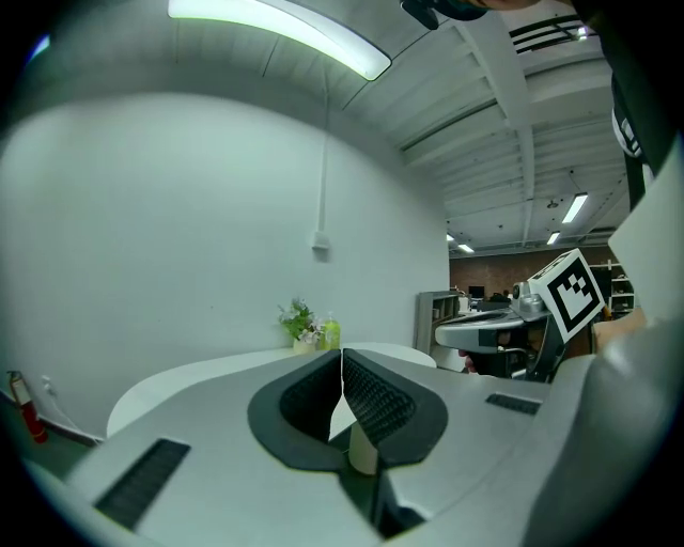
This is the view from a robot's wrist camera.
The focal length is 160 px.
Which of point (442,215) or point (465,159) is the shorter distance from the camera? Tell me briefly.
Answer:
Going with point (465,159).
For the log: distance between point (442,215) and point (414,172)? (in m) Tell me briefly.
Answer:
Roughly 0.77 metres in a straight line.
Between point (425,207) and point (473,332), which is further from where the shot was taken? Answer in a sentence.
Answer:
That would be point (425,207).
From where the camera is, is point (340,275) the more distant one compared to point (465,162)? Answer yes or no.
Answer:
No
